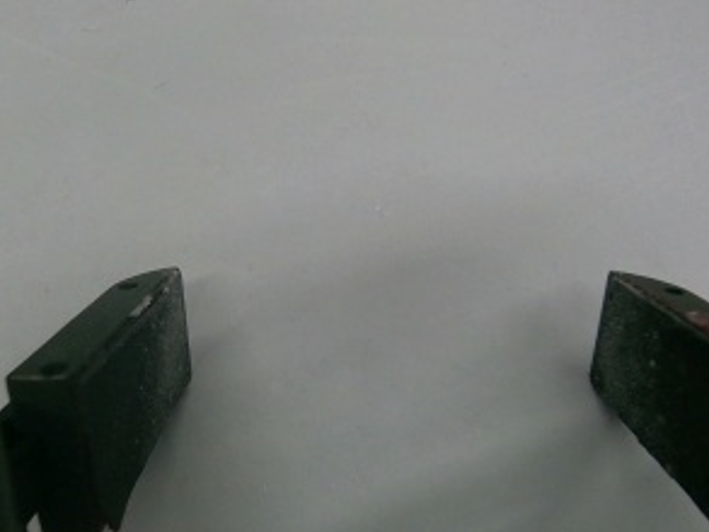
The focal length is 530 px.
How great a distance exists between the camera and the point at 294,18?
0.161m

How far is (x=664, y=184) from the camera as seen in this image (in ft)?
0.436

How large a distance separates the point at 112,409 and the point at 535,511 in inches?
3.01

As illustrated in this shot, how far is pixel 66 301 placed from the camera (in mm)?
115

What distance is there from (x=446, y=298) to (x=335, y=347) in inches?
1.06

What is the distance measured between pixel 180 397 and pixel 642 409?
8.2 centimetres

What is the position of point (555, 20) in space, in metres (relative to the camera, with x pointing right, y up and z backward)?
(0.061, 0.075, -0.162)

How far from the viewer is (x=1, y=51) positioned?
0.153 m

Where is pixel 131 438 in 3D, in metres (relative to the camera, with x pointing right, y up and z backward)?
(-0.031, -0.024, -0.072)

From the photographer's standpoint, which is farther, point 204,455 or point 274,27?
point 274,27

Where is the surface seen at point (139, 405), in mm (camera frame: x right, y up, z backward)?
(-31, -20, -75)

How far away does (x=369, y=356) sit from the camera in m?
0.111

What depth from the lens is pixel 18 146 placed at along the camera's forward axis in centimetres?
13.6

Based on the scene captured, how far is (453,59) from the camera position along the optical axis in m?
0.153

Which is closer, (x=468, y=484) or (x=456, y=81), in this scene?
(x=468, y=484)

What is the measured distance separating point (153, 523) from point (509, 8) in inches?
6.63

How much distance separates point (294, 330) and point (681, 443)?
0.234ft

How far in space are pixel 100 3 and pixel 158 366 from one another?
13.8 centimetres

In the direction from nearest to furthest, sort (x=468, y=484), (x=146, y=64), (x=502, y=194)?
(x=468, y=484) < (x=502, y=194) < (x=146, y=64)

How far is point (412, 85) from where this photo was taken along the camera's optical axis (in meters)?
0.148

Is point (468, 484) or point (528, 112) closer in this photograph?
point (468, 484)

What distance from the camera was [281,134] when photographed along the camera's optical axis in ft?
0.456

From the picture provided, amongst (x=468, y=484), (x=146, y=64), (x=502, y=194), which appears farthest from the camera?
(x=146, y=64)
